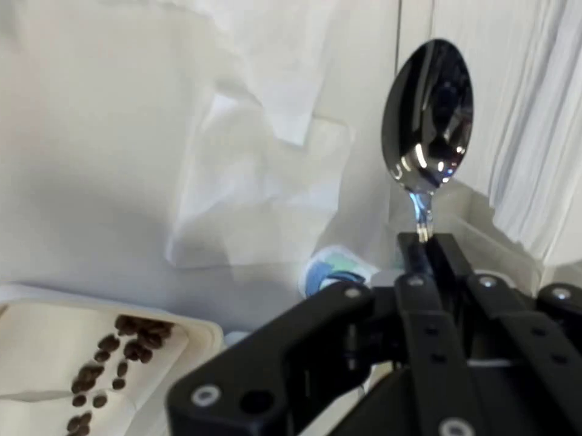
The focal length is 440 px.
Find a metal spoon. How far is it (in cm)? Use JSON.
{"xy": [428, 111], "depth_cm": 16.0}
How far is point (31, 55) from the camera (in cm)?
20.3
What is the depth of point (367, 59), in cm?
32.6
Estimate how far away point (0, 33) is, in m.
0.19
